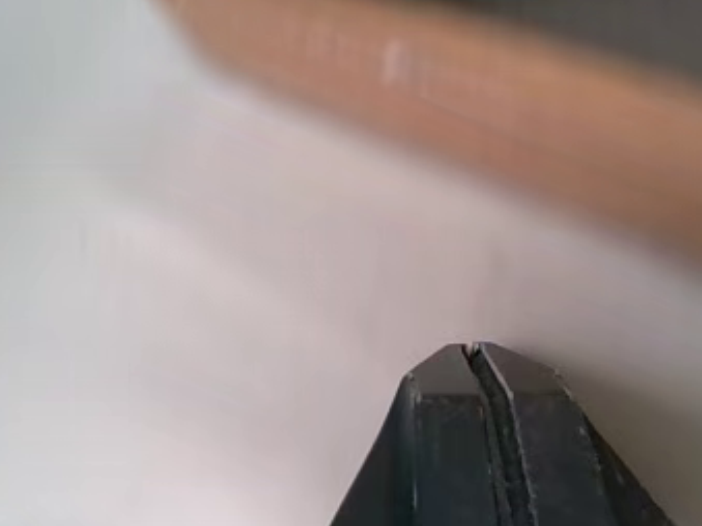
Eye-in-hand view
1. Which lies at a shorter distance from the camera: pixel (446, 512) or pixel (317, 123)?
pixel (446, 512)
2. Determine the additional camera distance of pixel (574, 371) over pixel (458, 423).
2.7 cm
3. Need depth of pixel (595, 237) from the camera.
10.1 cm
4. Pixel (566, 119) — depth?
9.0 cm
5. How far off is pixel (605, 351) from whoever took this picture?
9.6 cm
